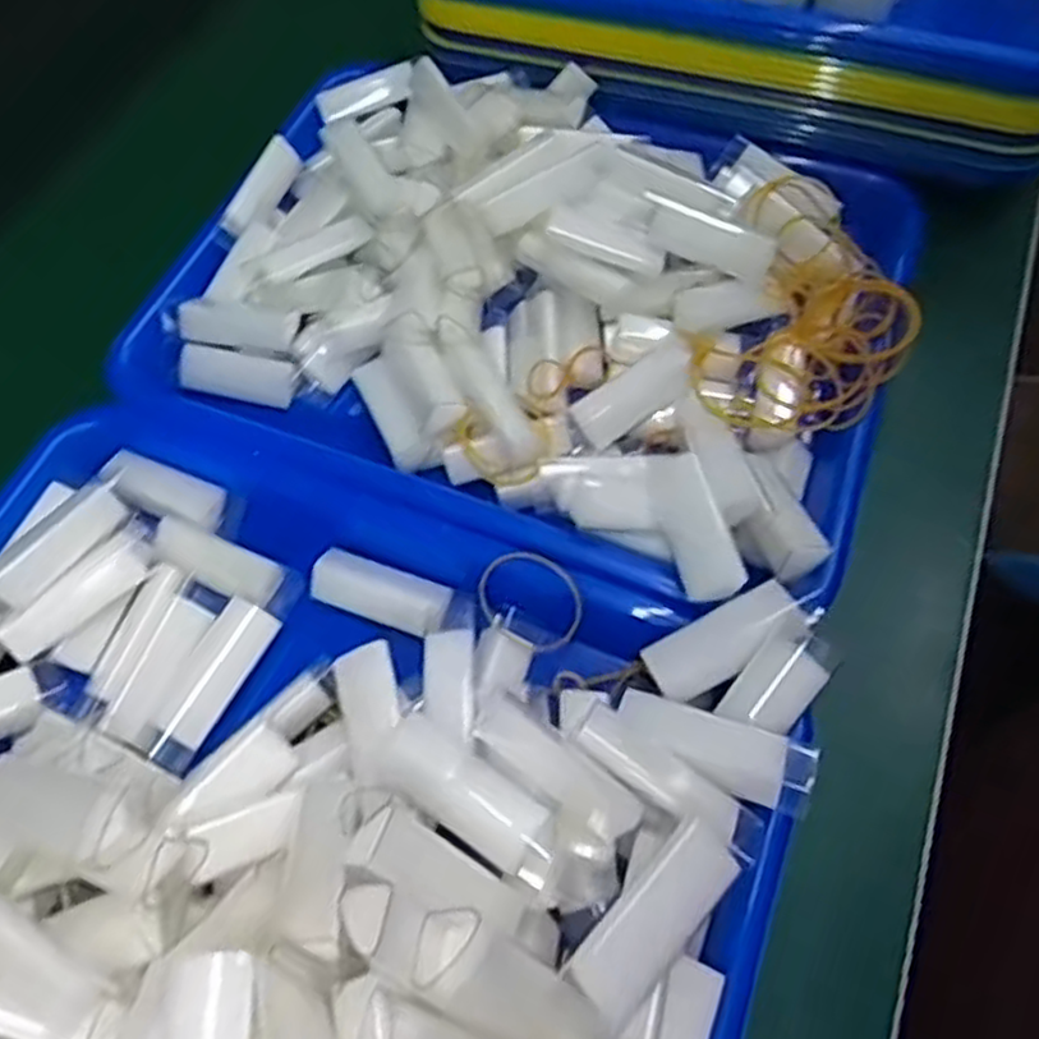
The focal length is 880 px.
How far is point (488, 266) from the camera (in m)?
0.38
